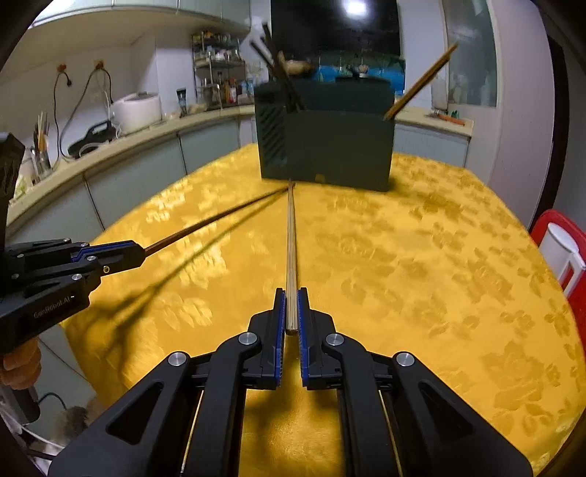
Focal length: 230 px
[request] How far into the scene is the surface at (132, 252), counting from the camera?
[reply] 14.1 cm.
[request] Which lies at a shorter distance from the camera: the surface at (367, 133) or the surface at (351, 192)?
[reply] The surface at (367, 133).
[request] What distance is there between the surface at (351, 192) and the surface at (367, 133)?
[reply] 9.1 cm.
